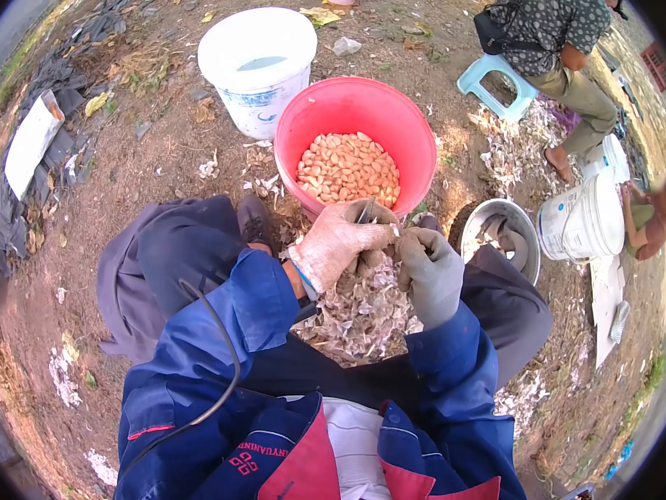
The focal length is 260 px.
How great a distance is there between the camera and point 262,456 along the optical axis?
0.17 m

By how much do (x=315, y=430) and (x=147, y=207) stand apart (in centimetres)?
82.2

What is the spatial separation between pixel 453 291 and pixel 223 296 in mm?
288

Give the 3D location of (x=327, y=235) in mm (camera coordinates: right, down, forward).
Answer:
(-6, -16, 290)

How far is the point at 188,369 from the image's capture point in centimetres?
23.6

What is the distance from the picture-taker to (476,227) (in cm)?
78.4

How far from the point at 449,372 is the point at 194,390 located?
31.7 centimetres

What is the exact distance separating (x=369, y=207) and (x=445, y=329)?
181 mm

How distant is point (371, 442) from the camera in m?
0.25

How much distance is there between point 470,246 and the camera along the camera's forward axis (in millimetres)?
773

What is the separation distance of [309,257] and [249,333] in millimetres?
123

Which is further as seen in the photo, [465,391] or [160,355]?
[465,391]

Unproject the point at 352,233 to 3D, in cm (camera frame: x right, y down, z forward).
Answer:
(2.2, -1.9, 28.7)

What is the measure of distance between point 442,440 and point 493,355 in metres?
0.15

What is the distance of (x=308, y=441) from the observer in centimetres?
19.1

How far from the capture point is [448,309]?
28.8 cm

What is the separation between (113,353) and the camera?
623mm

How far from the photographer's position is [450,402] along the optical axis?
0.29 meters

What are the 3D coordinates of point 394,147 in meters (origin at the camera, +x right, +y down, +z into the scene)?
(0.155, -0.254, 0.592)
